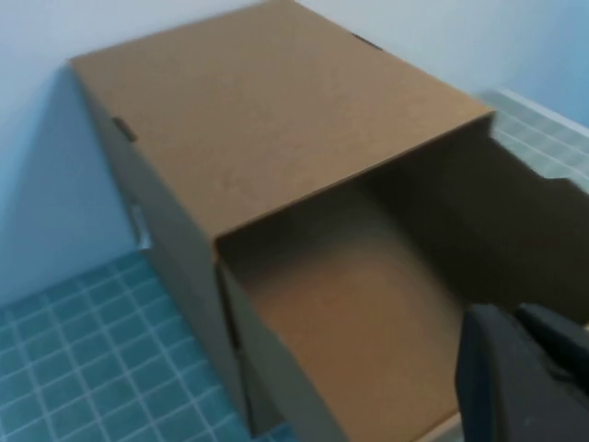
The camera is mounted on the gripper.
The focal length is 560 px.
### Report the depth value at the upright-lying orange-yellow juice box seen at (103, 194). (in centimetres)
I can't spot any upright-lying orange-yellow juice box.

